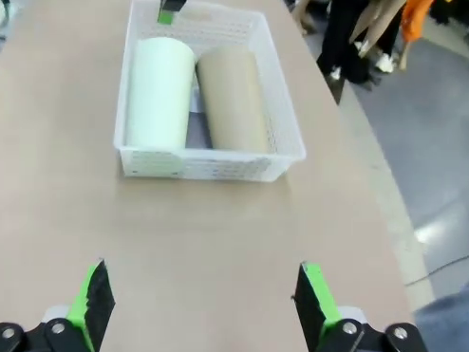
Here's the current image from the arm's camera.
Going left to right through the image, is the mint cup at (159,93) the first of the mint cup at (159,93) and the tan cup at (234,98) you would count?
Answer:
Yes
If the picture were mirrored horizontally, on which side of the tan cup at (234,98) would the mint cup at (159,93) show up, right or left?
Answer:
Right
